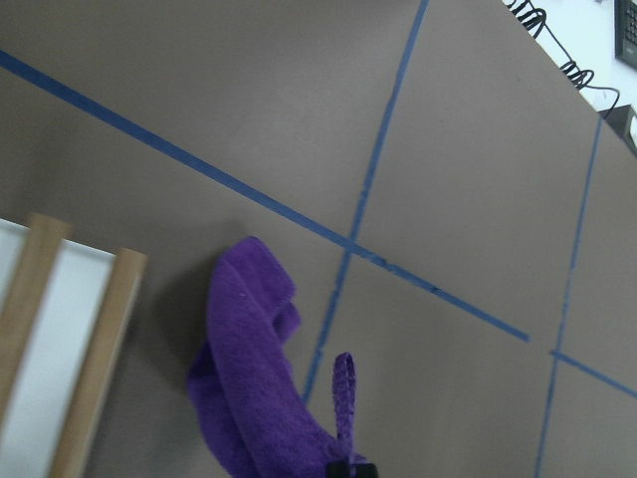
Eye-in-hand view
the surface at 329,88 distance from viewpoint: 449mm
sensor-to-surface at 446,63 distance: 544mm
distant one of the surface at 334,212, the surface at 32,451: The surface at 334,212
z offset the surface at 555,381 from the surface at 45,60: 341mm
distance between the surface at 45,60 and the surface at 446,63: 416mm
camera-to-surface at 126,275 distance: 242mm
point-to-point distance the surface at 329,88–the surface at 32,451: 379mm
